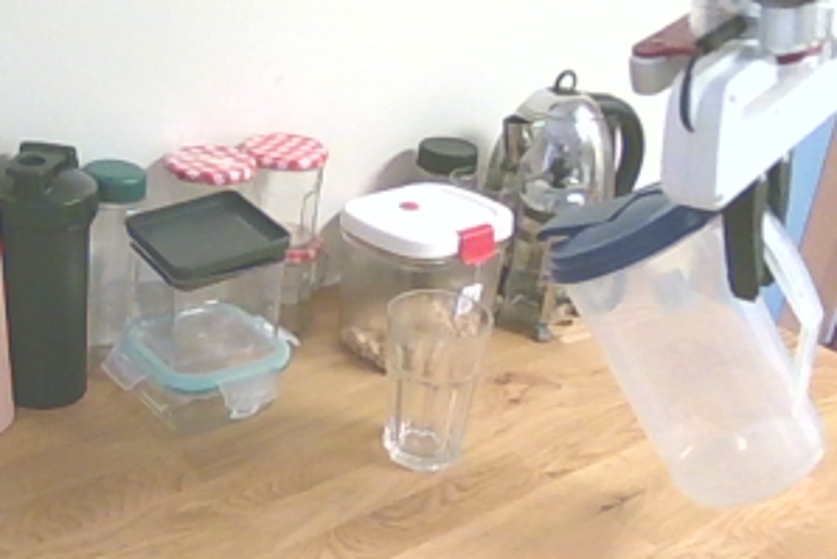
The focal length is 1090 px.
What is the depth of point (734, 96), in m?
0.590
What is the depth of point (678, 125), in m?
0.604
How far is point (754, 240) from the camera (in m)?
0.690
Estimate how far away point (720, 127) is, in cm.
58.9
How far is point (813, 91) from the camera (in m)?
0.664
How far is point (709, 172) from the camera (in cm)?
60.0
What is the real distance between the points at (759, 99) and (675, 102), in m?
0.056
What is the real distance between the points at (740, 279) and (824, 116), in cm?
11.3
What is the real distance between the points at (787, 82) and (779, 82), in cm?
1.2
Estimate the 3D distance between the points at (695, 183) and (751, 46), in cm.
8.4
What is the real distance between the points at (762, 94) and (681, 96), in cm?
6.6
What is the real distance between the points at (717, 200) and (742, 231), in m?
0.097
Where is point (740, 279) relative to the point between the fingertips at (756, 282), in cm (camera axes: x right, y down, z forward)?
-1.3, -0.2, -0.6
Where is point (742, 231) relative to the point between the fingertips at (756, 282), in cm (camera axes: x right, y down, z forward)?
-2.2, -3.1, -3.0
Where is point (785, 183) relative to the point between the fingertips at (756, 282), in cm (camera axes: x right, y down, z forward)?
0.2, -6.1, -3.6
